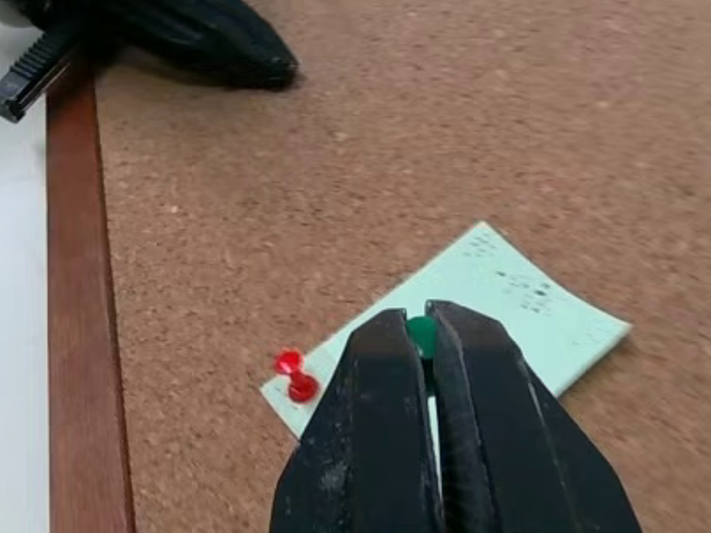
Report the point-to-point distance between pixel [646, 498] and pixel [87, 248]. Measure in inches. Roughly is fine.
I'd say 6 in.
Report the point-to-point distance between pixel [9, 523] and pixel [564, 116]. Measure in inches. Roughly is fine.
I'd say 8 in.
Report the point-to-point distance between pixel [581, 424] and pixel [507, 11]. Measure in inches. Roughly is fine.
I'd say 7 in.
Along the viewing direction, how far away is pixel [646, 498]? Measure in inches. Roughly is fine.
It's roughly 6 in from the lens.
